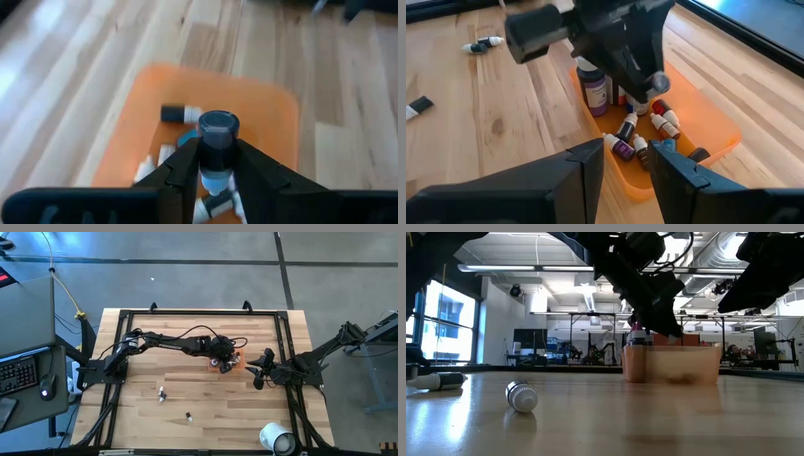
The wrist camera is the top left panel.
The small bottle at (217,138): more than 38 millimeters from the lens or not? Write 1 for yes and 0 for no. 1
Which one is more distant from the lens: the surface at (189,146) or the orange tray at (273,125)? The orange tray at (273,125), it's more distant.
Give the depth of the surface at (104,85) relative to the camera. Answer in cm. Around 23.1 centimeters.
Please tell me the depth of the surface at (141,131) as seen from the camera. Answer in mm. I'd say 209 millimeters.
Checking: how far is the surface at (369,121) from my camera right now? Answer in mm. Around 223 millimeters.
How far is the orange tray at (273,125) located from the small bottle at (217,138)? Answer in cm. Estimated: 14.9 centimeters.
